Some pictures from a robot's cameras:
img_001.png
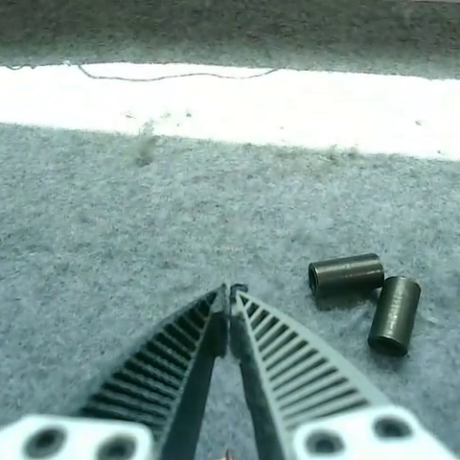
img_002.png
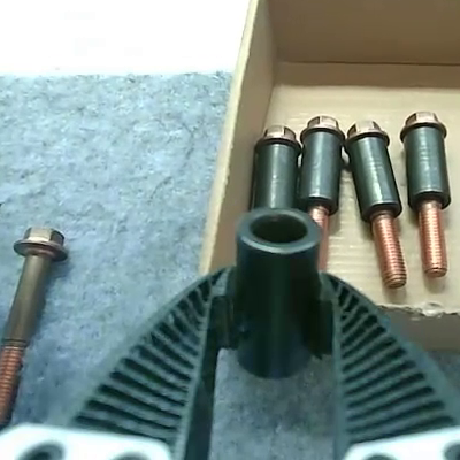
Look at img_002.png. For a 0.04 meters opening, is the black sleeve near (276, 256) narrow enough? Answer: yes
